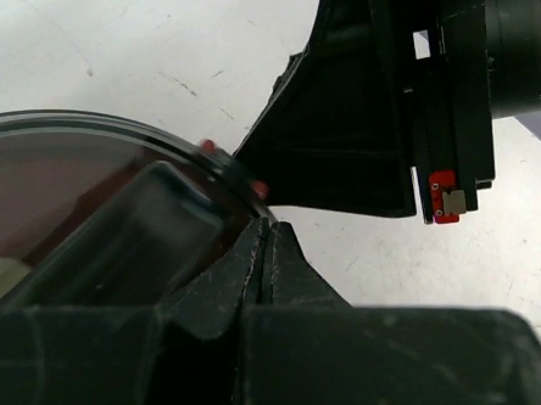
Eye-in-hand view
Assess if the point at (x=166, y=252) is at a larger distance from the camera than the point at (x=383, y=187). No
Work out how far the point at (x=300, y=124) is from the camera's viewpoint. 16.3 centimetres
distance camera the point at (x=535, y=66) 12.5 centimetres
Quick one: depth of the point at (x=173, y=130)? 34.4 centimetres
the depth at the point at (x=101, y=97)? 33.4 centimetres
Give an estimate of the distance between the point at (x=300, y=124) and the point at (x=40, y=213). 8.5 centimetres
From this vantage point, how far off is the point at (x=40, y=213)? 14.0 centimetres
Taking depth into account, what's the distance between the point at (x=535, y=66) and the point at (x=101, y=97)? 28.4 centimetres
